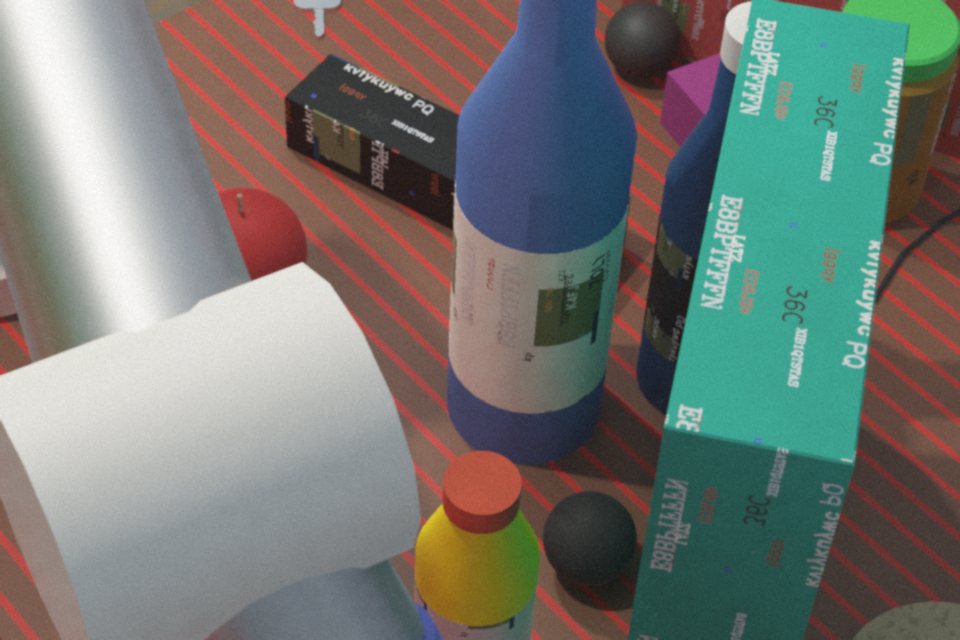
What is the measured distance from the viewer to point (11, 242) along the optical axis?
21.10 inches

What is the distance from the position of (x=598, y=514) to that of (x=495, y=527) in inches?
5.49

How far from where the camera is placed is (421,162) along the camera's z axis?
105.2cm

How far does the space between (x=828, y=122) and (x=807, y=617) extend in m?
0.179

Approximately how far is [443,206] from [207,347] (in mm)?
578

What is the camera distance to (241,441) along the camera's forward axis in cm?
48.2

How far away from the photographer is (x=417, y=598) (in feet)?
2.707

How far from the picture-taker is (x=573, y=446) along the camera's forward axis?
0.979 metres

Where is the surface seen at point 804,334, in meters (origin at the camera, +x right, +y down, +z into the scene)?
(0.108, 0.005, 0.676)

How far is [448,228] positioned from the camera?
107.5 cm

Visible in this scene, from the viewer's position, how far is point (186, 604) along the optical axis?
48.5 cm

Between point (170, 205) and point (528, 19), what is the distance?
0.302 metres

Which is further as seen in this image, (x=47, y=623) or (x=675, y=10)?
(x=675, y=10)

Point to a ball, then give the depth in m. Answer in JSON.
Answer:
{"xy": [642, 39], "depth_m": 1.124}

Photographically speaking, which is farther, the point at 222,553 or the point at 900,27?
the point at 900,27

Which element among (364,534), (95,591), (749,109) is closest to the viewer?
(95,591)

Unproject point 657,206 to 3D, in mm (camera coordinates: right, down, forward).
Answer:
(95, -61, 1091)

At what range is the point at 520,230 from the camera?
0.854 metres
